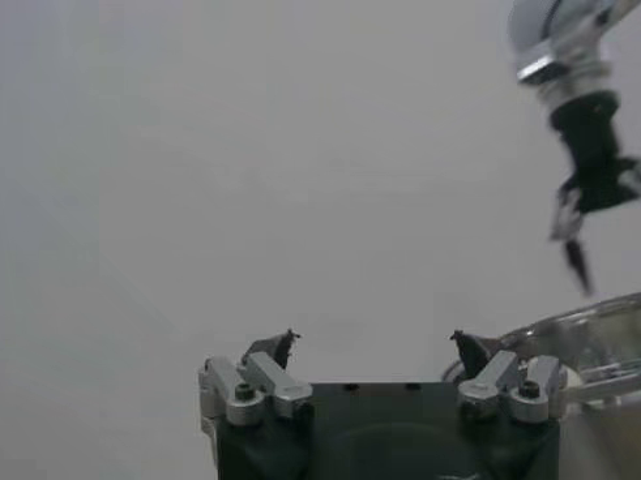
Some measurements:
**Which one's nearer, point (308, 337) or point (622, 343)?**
point (622, 343)

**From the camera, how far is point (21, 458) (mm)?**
621

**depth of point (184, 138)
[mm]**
687

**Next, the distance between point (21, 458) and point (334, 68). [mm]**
741

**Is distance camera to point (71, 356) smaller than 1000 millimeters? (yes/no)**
yes

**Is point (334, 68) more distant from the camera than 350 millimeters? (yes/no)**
yes

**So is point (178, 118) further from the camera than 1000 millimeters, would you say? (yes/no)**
no

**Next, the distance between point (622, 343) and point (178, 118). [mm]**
684

